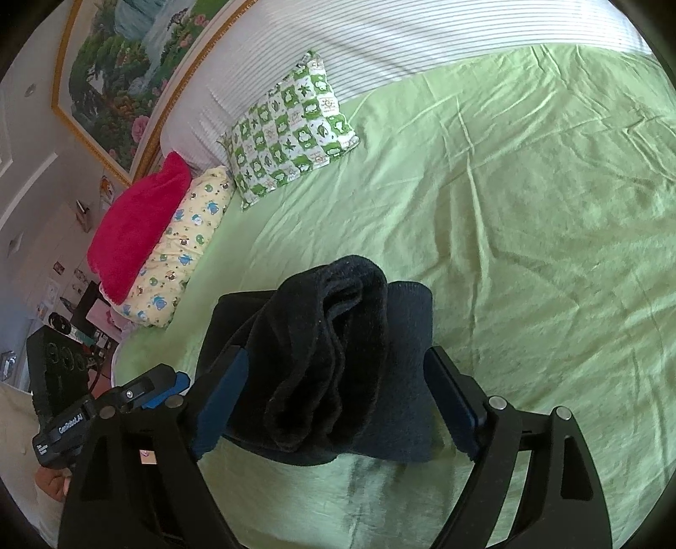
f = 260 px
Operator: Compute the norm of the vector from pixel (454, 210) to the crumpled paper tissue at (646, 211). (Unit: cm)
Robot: Not in this picture
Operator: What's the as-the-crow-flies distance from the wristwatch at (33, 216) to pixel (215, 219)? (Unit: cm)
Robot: Not in frame
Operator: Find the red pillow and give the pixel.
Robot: (140, 224)
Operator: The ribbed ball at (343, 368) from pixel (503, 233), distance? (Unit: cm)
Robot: Not in the image
